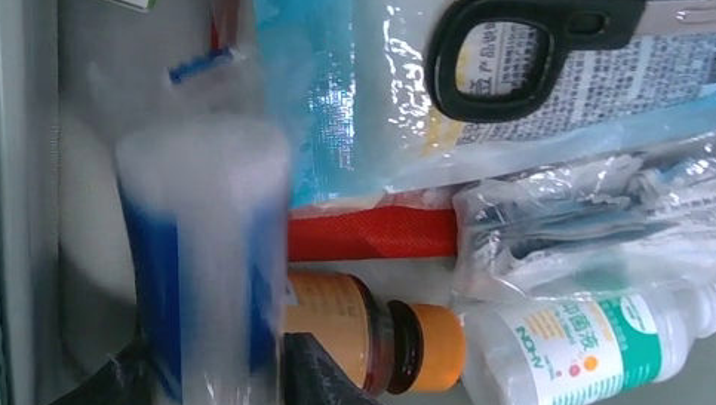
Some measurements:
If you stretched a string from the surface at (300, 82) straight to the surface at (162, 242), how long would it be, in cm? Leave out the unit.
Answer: 6
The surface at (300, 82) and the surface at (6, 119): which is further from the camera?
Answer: surface at (300, 82)
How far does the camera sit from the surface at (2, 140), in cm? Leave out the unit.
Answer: 9
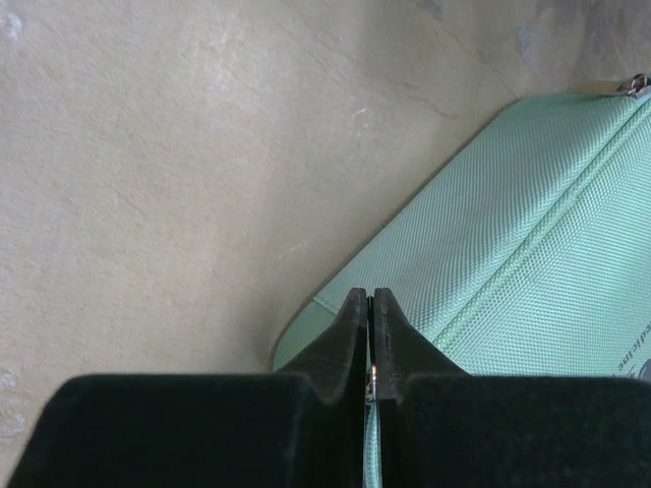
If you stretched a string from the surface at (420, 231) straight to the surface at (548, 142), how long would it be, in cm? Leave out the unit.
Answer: 7
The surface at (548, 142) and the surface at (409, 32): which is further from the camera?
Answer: surface at (409, 32)
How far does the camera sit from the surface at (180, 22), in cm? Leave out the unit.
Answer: 19
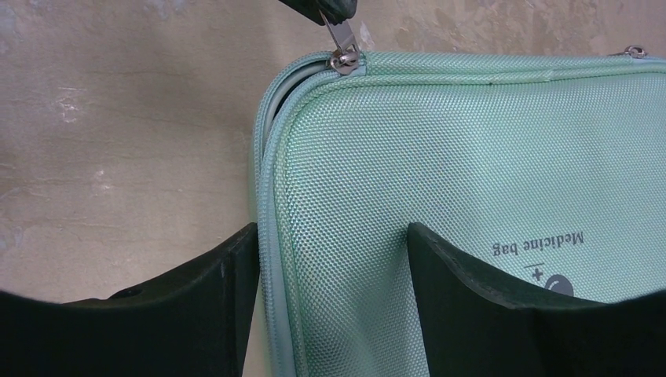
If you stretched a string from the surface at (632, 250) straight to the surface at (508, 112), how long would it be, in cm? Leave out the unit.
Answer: 10
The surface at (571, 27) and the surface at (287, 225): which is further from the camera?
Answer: surface at (571, 27)
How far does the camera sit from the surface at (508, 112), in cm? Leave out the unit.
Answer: 16
